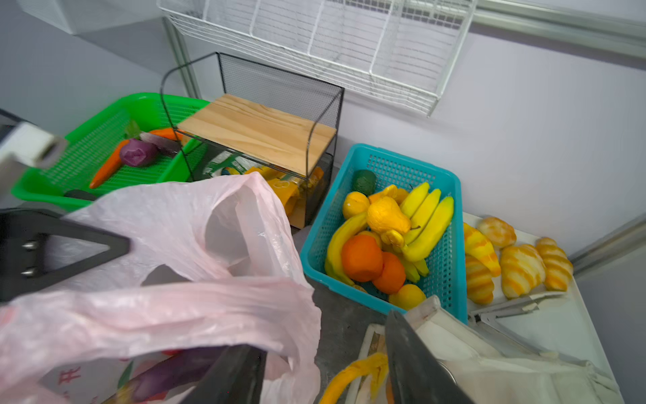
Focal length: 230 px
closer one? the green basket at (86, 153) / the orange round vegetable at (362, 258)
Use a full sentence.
From the camera's viewpoint, the closer of the green basket at (86, 153) and the orange round vegetable at (362, 258) is the orange round vegetable.
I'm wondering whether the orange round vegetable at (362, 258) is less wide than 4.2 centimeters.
nope
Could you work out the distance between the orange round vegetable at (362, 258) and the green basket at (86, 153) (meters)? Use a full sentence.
Measured point to point, the orange round vegetable at (362, 258) and the green basket at (86, 153) are 0.666 meters apart.
